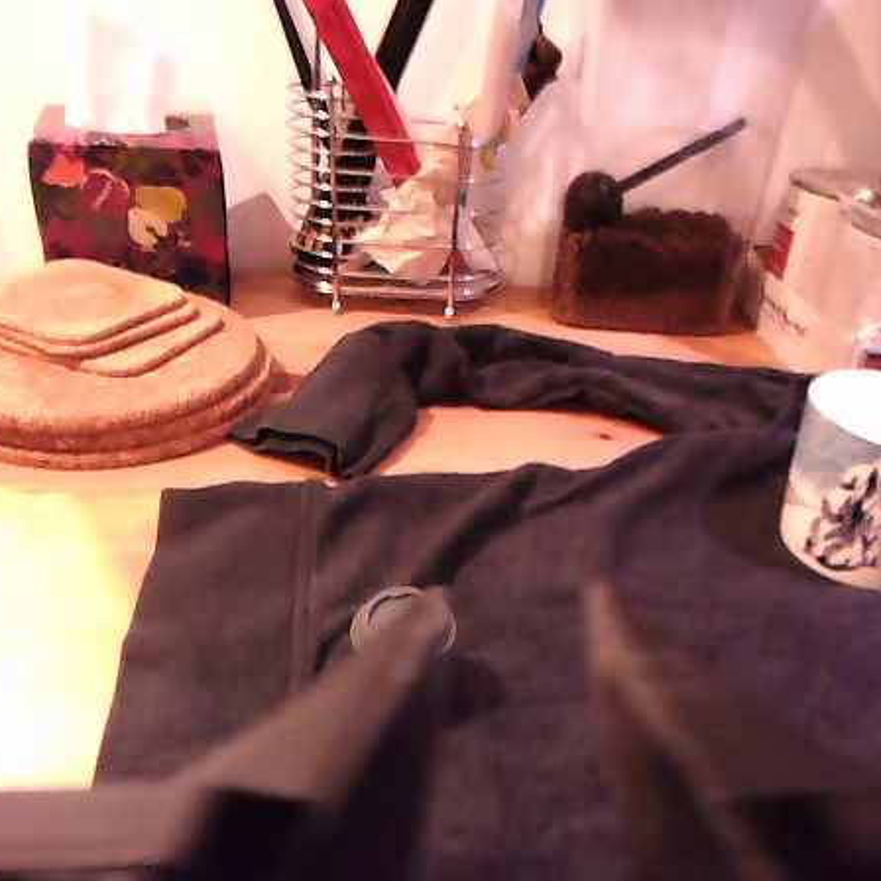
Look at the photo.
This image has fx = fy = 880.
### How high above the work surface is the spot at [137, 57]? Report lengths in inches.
6.5 inches

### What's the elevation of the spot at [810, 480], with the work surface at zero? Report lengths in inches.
1.8 inches

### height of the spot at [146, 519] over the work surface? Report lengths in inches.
0.0 inches

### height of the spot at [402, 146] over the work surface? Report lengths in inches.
4.8 inches

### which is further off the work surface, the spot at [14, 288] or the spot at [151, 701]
the spot at [14, 288]

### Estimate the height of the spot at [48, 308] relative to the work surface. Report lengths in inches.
2.1 inches

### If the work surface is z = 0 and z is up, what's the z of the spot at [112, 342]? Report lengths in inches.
1.8 inches

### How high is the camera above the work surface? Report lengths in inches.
10.3 inches

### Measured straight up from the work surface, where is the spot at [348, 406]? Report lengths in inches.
1.1 inches

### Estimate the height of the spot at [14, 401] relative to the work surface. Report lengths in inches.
1.3 inches

